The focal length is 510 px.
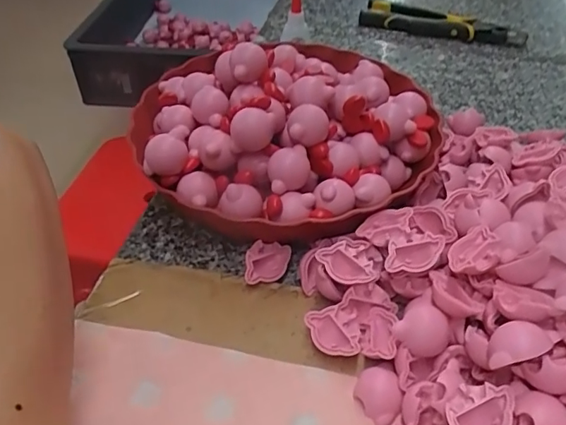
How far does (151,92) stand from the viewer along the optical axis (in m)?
0.41

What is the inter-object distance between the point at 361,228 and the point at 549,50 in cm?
39.9

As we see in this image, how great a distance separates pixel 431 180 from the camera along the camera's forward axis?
0.37 metres

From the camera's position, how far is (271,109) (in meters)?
0.34

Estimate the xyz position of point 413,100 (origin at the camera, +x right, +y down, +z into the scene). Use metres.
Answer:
(0.101, -0.087, 0.396)

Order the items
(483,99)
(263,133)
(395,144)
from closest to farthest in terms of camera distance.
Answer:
(263,133), (395,144), (483,99)

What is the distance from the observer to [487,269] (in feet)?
0.91

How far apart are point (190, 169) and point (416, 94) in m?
0.18

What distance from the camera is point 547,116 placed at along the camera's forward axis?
48.4 cm

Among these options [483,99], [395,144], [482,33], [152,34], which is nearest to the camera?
[395,144]

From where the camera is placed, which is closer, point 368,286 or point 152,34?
point 368,286

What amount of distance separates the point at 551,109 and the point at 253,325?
37.0 cm

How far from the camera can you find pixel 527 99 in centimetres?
50.3

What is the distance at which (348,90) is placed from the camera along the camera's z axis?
373 millimetres

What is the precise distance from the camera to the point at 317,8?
25.73 inches

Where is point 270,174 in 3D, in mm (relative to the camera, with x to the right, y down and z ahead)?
(-8, -26, 347)

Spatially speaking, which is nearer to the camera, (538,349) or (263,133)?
(538,349)

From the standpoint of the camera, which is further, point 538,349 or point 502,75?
point 502,75

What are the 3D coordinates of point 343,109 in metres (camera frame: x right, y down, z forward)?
(0.044, -0.075, 0.370)

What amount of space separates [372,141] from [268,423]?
0.676 feet

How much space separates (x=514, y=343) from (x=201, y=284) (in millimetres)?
193

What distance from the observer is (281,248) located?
13.71 inches

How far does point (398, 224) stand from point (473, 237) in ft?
0.15
